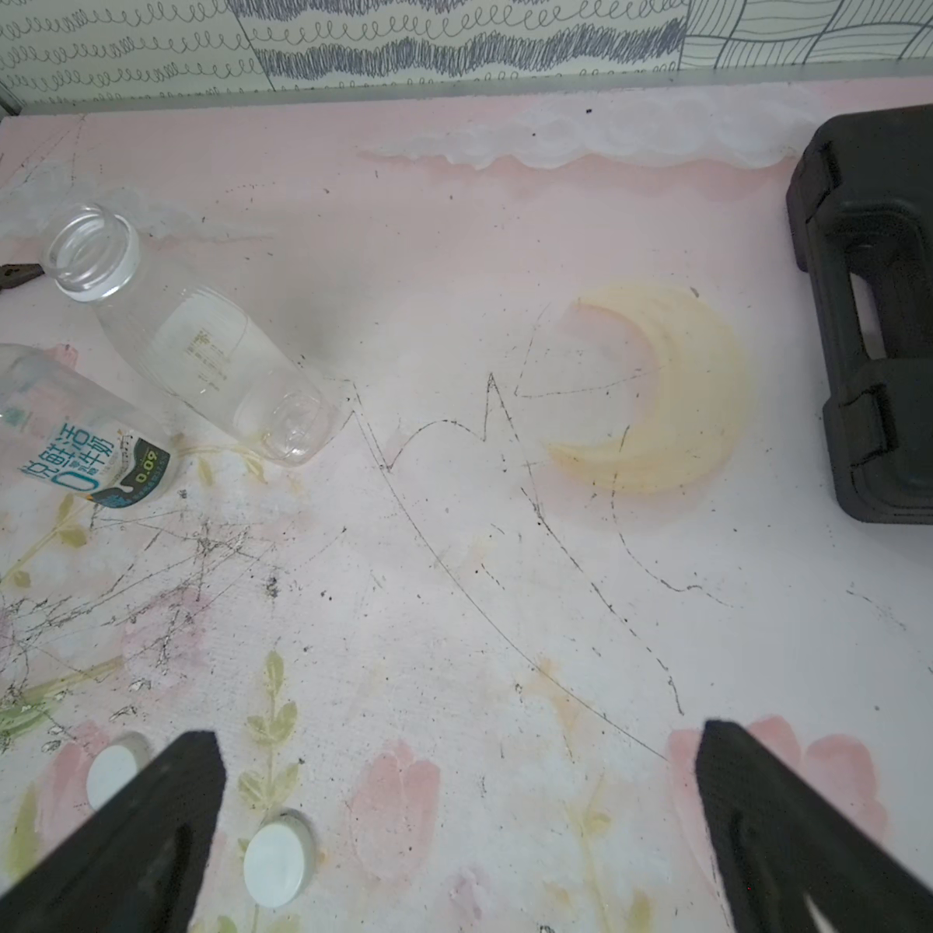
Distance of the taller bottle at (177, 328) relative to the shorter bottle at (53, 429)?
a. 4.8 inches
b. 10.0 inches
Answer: a
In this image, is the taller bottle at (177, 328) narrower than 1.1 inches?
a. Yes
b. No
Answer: b
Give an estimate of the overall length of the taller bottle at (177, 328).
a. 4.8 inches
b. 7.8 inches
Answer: b
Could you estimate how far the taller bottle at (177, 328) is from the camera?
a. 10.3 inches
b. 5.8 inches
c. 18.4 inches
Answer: a
